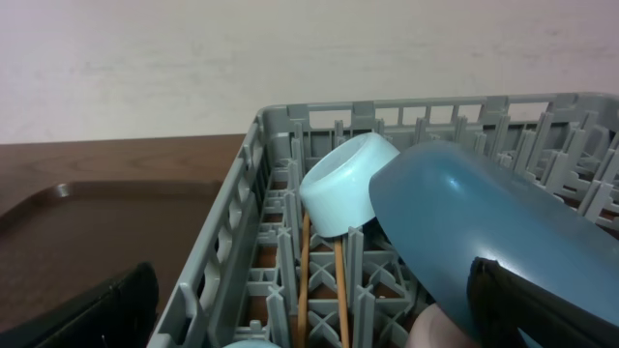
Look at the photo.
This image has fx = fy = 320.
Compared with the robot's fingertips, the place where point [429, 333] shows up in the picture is lower.
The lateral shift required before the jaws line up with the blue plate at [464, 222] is 74mm right.
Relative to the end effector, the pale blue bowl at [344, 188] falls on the right.
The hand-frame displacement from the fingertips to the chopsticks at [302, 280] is 5mm left, 133mm down and 143mm forward.
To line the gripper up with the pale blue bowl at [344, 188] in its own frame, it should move 31mm right and 51mm down.
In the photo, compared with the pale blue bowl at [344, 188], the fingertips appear lower.
